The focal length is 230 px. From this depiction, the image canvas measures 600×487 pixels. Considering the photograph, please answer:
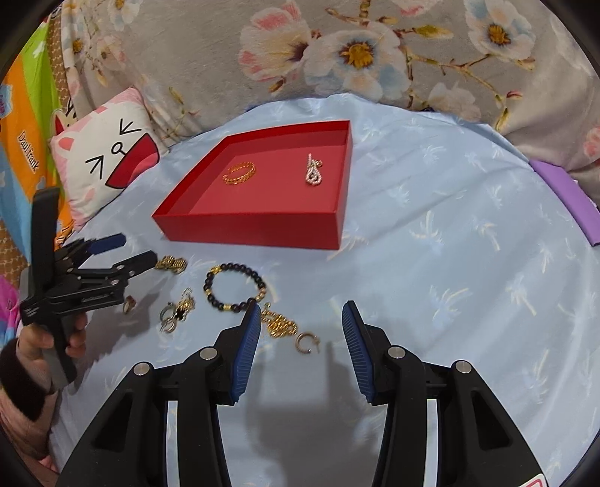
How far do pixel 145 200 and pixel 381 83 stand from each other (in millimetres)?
562

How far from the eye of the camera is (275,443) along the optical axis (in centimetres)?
12.1

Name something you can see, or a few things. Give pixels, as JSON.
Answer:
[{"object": "open hoop earring", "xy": [308, 343]}]

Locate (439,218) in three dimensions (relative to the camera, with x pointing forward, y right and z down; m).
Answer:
(0.226, 0.155, -0.038)

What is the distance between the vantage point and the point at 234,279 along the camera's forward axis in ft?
0.753

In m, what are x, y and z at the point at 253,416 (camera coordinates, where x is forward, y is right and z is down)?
(0.137, -0.035, 0.121)

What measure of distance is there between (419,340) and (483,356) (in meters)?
0.062

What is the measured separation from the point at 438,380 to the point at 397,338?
10.1 centimetres

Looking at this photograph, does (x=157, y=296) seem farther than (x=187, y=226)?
No

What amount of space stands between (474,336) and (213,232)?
0.283 meters

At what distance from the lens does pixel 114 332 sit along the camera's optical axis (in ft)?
0.660

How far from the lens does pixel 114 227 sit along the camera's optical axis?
14.70 inches

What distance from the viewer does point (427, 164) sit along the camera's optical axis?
29.3cm

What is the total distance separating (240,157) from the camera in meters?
0.425

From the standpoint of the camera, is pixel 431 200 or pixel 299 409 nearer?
pixel 299 409

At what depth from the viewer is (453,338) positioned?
147 millimetres

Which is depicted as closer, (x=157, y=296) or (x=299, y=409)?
(x=299, y=409)

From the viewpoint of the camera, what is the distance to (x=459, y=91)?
1.012ft
